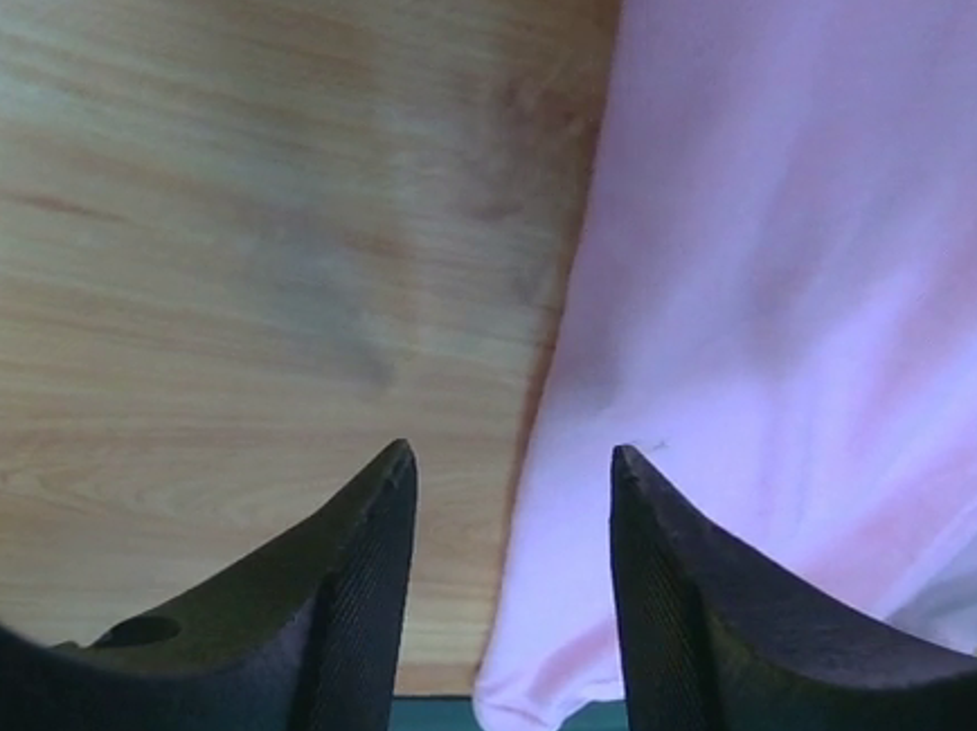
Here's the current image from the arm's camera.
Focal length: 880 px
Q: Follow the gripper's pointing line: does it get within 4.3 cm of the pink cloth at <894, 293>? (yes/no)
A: no
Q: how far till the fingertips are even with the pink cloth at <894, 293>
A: about 1.7 cm
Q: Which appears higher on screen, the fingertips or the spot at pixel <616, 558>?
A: the fingertips
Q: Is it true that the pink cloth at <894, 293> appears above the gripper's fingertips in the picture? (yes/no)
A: yes
